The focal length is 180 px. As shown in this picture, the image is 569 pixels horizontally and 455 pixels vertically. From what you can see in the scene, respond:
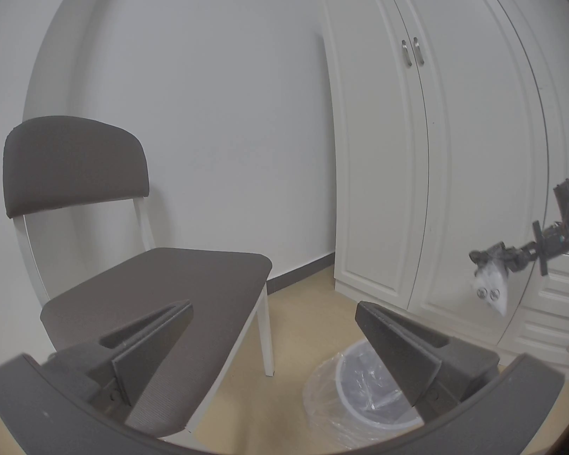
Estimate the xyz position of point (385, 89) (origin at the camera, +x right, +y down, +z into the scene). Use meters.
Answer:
(0.383, -0.498, 0.507)

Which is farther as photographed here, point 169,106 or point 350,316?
point 350,316

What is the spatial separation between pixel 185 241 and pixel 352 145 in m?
0.789

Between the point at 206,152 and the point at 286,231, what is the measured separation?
0.540 m

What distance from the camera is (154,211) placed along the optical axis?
21.97 inches

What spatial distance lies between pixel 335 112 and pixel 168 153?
0.719m

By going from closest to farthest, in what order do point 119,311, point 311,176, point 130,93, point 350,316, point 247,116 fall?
point 119,311
point 130,93
point 247,116
point 350,316
point 311,176

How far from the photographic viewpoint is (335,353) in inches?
23.13

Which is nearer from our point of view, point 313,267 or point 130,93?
point 130,93

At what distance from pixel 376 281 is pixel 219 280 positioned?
0.689 meters

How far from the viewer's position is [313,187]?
3.260 feet

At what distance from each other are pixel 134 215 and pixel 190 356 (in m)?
0.582

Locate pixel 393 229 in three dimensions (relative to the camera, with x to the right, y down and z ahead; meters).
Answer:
(0.418, 0.014, 0.639)

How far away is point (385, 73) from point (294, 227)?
81.7 centimetres

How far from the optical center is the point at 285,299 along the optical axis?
91.5cm

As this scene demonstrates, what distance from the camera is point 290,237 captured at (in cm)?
96.7

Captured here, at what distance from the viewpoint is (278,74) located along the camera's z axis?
710mm

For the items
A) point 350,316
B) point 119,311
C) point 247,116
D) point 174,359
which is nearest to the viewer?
point 174,359

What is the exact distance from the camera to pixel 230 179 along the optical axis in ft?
2.325

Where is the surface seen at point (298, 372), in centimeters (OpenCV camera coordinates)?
(5.4, 48.9, 52.1)

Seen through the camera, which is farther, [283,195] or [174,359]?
[283,195]

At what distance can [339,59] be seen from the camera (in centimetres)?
59.4

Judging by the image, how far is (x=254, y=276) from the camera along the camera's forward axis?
1.075 feet
